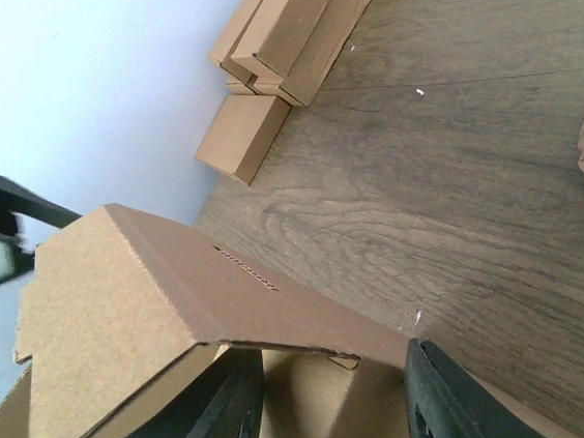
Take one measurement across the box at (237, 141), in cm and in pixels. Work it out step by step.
Physical span ≈ 13.2 cm
Edges: (221, 171), (262, 96)
Span in the image = √((262 - 221)² + (171 - 96)²) = 85 px
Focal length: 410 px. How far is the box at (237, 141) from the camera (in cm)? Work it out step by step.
Depth = focal length × physical span / span in the image = 410 × 13.2 / 85 = 63.7 cm
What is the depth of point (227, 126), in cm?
68.8
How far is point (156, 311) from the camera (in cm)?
7.6
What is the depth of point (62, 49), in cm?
60.4
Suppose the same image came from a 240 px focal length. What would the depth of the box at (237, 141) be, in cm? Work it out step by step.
Depth = focal length × physical span / span in the image = 240 × 13.2 / 85 = 37.3 cm
